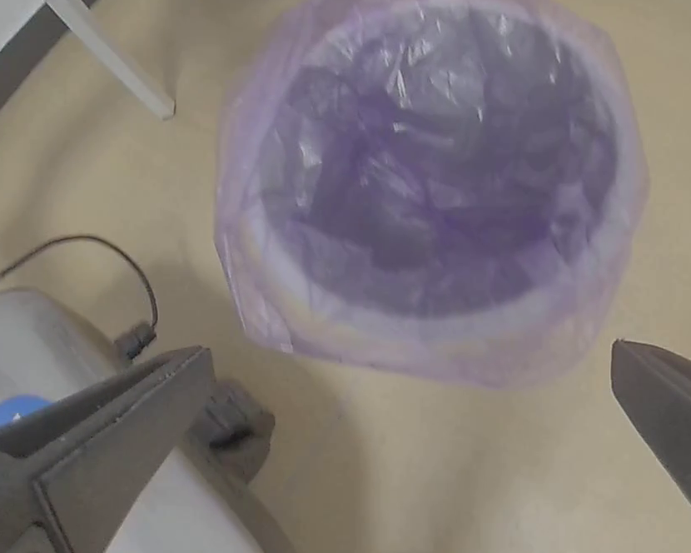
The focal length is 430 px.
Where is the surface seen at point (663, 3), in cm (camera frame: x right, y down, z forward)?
(45.5, -35.9, 42.4)

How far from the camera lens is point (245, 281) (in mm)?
231

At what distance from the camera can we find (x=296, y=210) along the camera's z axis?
0.25m

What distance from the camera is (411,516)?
1.328ft

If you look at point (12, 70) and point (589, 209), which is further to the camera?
point (12, 70)

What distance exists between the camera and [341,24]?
26.0cm

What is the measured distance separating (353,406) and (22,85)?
96.8 cm

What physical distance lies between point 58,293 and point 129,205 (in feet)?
0.56

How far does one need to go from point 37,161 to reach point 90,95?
15.8 cm

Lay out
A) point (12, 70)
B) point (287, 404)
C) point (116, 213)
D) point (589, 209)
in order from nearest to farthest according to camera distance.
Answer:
1. point (589, 209)
2. point (287, 404)
3. point (116, 213)
4. point (12, 70)

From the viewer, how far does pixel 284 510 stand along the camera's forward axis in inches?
17.44

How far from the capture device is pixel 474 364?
0.657 ft

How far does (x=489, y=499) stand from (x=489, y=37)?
0.40 m

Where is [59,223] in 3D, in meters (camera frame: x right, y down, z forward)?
(-0.459, -0.057, 0.637)

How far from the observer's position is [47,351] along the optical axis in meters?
0.26

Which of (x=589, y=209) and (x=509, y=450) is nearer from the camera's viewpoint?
(x=589, y=209)

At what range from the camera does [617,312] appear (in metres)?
0.39

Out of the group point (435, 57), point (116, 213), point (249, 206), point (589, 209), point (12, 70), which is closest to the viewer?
point (589, 209)

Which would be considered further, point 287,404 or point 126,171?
point 126,171

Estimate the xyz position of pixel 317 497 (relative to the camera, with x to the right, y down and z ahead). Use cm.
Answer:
(-3.1, 22.3, 43.6)

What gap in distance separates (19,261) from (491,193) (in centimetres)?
73.5

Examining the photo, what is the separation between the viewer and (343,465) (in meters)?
0.43

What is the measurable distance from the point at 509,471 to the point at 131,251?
1.701 feet
